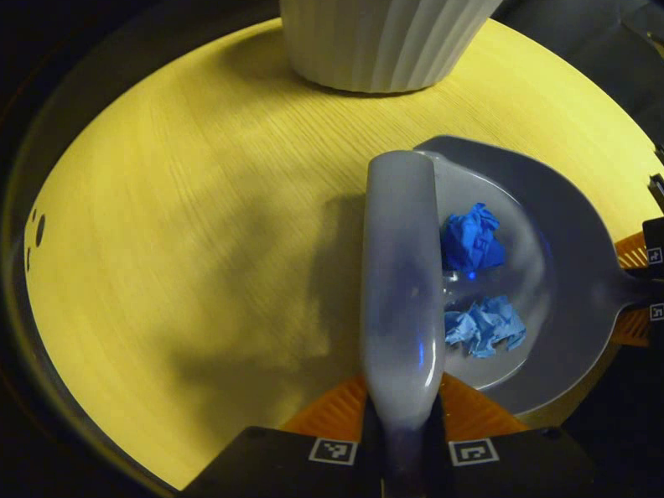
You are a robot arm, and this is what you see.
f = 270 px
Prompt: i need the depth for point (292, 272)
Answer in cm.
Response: ~18.0 cm

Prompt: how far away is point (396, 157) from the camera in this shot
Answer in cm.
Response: ~13.7 cm

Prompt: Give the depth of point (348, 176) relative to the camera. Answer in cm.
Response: ~19.4 cm

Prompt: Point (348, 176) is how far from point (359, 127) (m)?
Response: ~0.058 m

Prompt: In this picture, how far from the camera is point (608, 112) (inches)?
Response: ~6.6 in

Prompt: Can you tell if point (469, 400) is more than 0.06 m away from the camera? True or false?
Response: true

